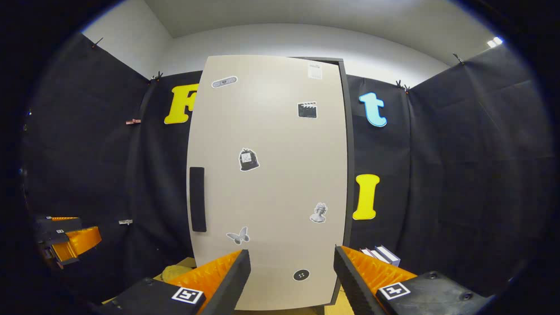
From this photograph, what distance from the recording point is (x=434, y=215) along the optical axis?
65.3 centimetres

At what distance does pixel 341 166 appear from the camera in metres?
0.386

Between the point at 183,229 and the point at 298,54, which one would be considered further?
the point at 298,54

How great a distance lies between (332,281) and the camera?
358 millimetres

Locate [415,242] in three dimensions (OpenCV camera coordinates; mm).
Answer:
(793, 547, 728)

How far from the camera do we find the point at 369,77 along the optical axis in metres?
1.062

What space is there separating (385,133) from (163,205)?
1372 millimetres

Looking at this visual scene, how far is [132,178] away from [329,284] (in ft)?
3.540

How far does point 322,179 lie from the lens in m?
0.378

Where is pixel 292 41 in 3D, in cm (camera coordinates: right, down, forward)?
(9.0, -105.7, 116.8)

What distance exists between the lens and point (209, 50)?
1101 mm

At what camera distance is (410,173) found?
0.905m

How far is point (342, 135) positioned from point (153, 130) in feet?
3.159

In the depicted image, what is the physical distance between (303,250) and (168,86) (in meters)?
1.151

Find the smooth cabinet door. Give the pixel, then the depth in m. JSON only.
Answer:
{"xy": [268, 187], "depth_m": 0.360}

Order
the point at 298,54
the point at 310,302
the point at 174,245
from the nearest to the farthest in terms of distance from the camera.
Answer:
1. the point at 310,302
2. the point at 174,245
3. the point at 298,54

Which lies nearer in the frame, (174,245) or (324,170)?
(324,170)

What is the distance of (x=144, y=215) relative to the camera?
784mm
